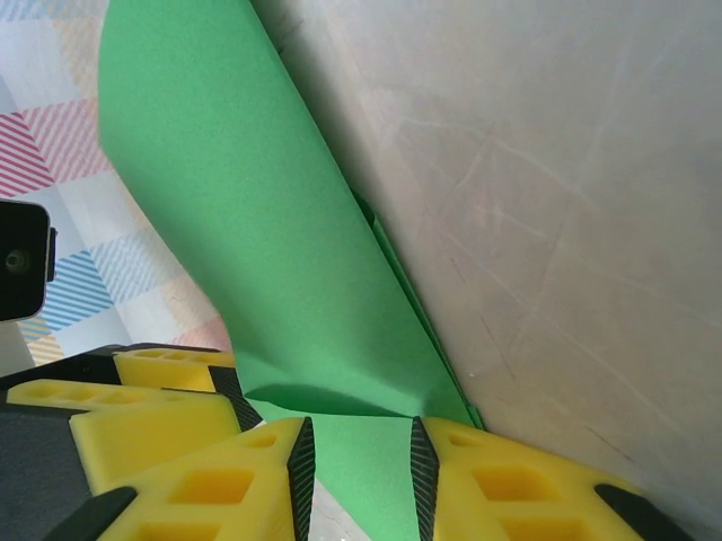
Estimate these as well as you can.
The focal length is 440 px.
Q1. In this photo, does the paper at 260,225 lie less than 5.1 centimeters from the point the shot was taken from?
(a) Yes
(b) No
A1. b

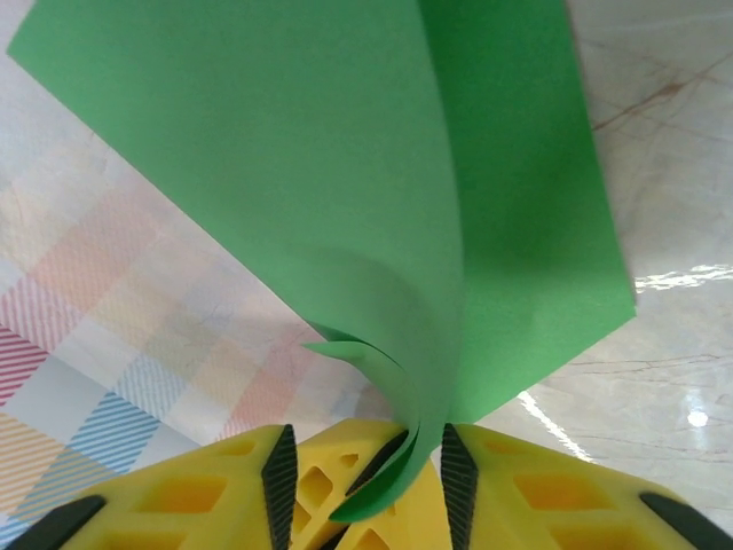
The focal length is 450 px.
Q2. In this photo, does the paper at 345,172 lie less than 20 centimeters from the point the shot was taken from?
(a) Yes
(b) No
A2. a

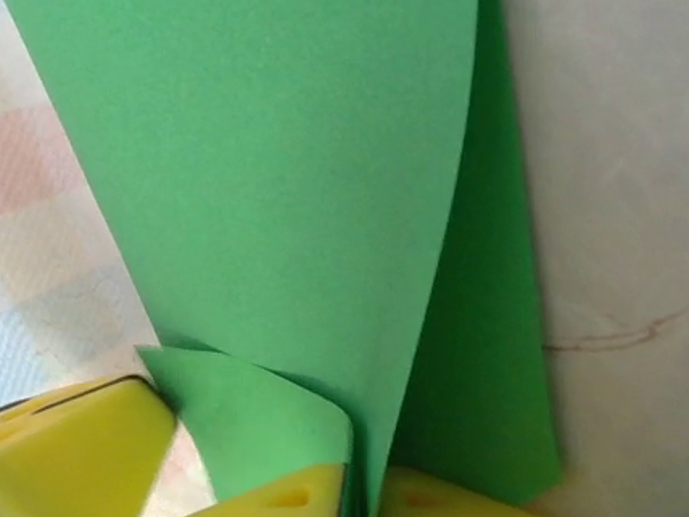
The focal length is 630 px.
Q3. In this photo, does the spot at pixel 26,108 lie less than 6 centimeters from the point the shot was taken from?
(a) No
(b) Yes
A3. a

